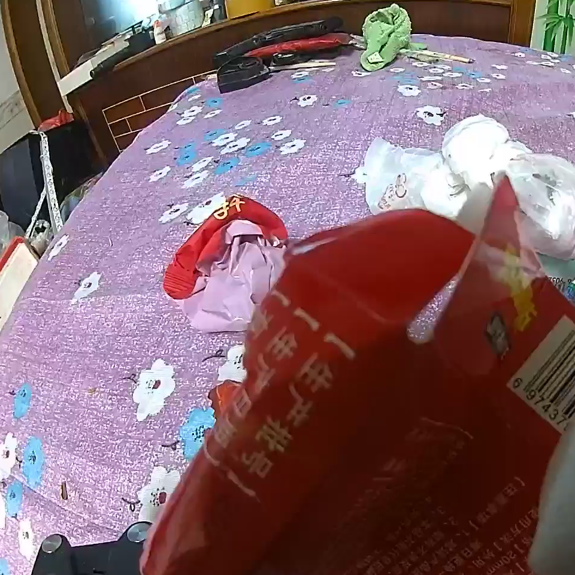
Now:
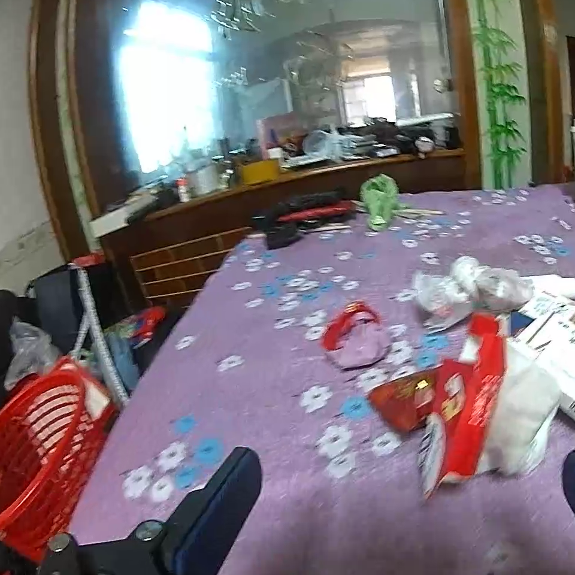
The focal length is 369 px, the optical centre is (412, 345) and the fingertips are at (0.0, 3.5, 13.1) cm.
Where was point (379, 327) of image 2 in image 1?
[268, 252]
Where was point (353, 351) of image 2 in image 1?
[213, 304]
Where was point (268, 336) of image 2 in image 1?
[144, 238]
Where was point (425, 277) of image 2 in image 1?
[392, 151]
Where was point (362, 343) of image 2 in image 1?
[234, 286]
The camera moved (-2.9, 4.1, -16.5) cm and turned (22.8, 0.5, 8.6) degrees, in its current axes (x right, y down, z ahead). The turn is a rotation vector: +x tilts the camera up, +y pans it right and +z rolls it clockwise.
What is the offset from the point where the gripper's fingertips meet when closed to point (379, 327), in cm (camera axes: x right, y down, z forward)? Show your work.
Same point in image 1: (268, 252)
Lens distortion: large, but it has little effect on this depth
With the camera's turn undone = (268, 252) rotated by (-22.8, -0.5, -8.6) degrees = (264, 423)
Parallax in x = 264 - 379 = -115 px
Pixels from centre = 264 - 412 = -148 px
Depth = (focal length · move right - pixels from centre · move ahead) / parallax = (369 · (-2.9) - (-148) · (-16.5)) / (-115) = (-1070.1 - 2442) / (-115) = -3512.1 / (-115) = 30.5 cm
Right of the camera = (x - centre x) · depth / focal length = (379 - 412) · 30.5 / 369 = -2.7 cm
Down from the camera = (y - centre y) · depth / focal length = (327 - 345) · 30.5 / 369 = -1.5 cm
From the fingertips = (right, down, depth) - fingertips = (-2.7, -1.5, 30.5) - (0.0, 3.5, 13.1) = (-2.7, -5.0, 17.4) cm
Would the fingertips close on that exact spot? no
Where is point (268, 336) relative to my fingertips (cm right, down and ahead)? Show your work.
Same point in image 1: (144, 238)
Lens distortion: too large to triangulate
Depth ≈ 35.0 cm
Right of the camera ≈ -14.4 cm
Down from the camera ≈ -0.9 cm
From the fingertips = (right, down, depth) - fingertips = (-14.4, -0.9, 35.0) - (0.0, 3.5, 13.1) = (-14.4, -4.4, 21.9) cm
Would the fingertips close on that exact spot? no
